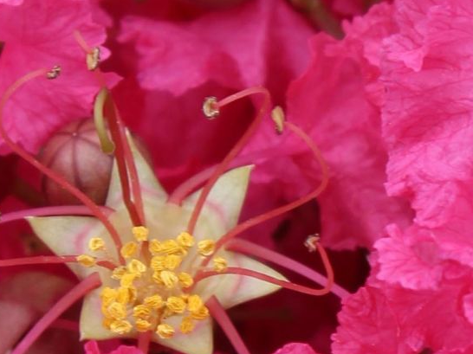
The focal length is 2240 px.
> How far back from the lens is the point at 61,183?
[A] 9 centimetres [B] 14 centimetres
[B]
> Calculate the distance from the cluster of yellow stamen at 152,283 to the long curved filament at 42,165. A rough figure will do.
1 centimetre
> Tell me how far into the scene the cluster of yellow stamen at 152,283 sits, measured from the camera.
[A] 14 centimetres [B] 27 centimetres [C] 8 centimetres
[A]
> Depth to the long curved filament at 42,165, please.
[A] 22 centimetres [B] 14 centimetres [C] 9 centimetres [D] 35 centimetres
[B]
